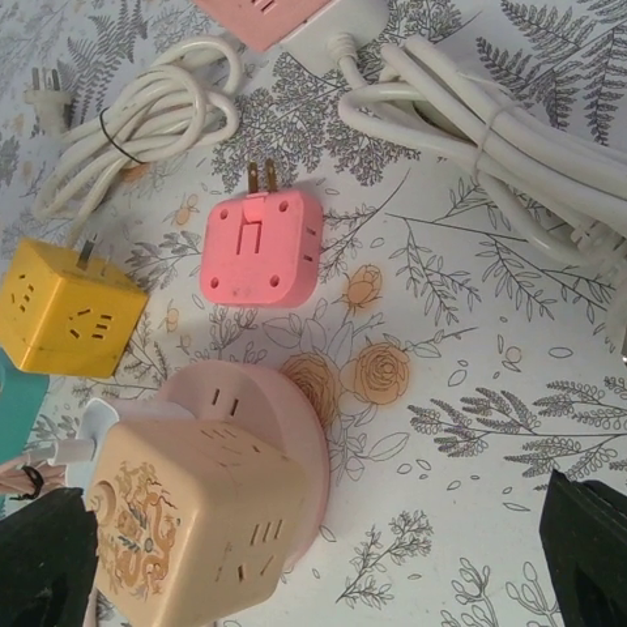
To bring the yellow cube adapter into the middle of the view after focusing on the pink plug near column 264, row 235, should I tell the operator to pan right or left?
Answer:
left
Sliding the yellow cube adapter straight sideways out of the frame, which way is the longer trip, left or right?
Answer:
right
